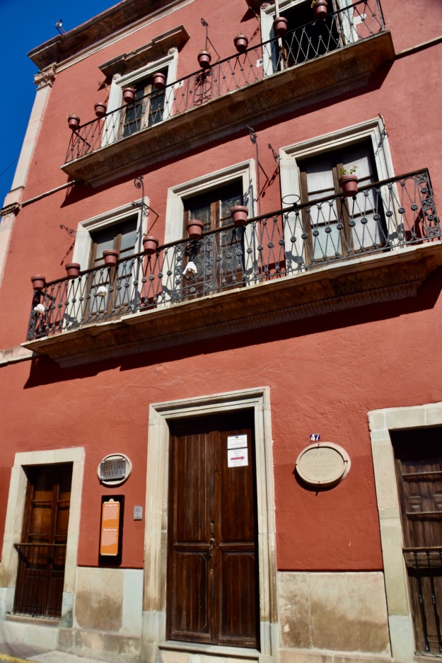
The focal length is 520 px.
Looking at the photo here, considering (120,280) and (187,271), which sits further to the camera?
(120,280)

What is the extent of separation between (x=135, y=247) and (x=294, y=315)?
325cm

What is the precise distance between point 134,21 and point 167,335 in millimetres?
7474

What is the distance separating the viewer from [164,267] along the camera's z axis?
7.59 m

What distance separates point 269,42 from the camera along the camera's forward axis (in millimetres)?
7984

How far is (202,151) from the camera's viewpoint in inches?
325

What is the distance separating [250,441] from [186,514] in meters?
1.22

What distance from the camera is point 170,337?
709cm

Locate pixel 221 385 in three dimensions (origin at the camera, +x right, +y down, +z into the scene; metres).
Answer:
(0.00, 0.68, 6.50)

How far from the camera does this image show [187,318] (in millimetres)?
6832

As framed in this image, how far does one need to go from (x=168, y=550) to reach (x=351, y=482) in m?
2.47

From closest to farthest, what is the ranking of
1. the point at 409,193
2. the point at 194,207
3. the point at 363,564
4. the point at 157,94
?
the point at 363,564 → the point at 409,193 → the point at 194,207 → the point at 157,94

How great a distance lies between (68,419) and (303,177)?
16.0ft

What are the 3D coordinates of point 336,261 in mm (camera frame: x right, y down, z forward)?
(1416, -860, 6348)

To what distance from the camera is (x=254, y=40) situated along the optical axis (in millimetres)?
8672

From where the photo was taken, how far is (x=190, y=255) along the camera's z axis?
24.8ft

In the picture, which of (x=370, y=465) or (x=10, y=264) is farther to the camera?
(x=10, y=264)

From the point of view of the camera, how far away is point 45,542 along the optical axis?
7.44 metres

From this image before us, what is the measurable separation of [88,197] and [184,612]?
271 inches

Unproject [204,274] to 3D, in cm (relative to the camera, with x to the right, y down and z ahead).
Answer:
(-22, -75, 686)

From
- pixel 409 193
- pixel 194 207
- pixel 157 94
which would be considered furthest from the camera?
pixel 157 94

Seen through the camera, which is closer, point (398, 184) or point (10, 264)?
point (398, 184)

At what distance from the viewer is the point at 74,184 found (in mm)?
9672
